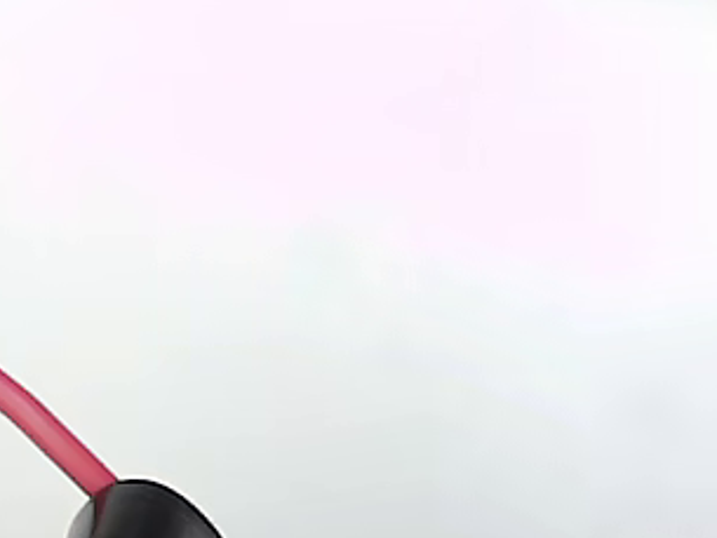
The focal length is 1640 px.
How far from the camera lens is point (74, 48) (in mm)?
274

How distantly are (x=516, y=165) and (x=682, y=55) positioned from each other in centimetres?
3.8

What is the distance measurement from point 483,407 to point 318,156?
50mm

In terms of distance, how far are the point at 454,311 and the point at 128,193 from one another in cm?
5.6

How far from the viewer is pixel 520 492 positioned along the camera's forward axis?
24.7cm

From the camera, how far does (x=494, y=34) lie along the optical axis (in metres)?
0.28

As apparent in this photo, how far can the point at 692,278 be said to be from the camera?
0.857ft

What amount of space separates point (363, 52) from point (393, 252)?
0.122 feet

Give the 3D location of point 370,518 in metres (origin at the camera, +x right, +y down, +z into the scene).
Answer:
(0.002, 0.038, 0.244)

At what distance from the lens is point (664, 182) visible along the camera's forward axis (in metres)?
0.27

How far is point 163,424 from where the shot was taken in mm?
249

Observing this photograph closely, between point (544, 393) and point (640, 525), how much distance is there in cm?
2.6

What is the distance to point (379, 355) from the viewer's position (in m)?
0.25

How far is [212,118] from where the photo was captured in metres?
0.27

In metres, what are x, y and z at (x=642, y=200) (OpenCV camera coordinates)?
(0.047, -0.011, 0.266)

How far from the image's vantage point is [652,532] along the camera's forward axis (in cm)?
24.5

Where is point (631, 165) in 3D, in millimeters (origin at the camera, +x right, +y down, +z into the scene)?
(46, -17, 269)
